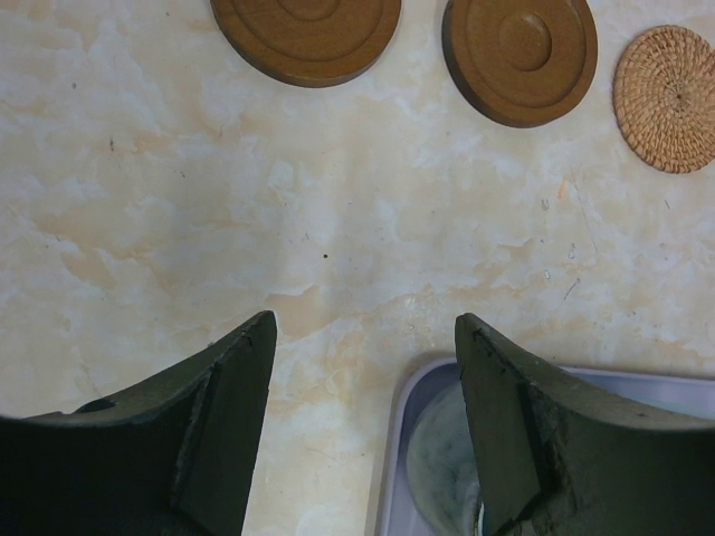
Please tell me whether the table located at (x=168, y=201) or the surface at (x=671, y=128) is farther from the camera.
surface at (x=671, y=128)
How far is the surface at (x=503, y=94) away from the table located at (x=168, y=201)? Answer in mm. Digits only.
212
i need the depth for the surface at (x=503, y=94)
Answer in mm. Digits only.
275
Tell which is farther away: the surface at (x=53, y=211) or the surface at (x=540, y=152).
surface at (x=540, y=152)
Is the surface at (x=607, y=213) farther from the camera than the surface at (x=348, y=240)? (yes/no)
yes
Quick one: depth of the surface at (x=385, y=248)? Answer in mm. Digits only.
265
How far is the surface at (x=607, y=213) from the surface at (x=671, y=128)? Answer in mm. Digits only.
82
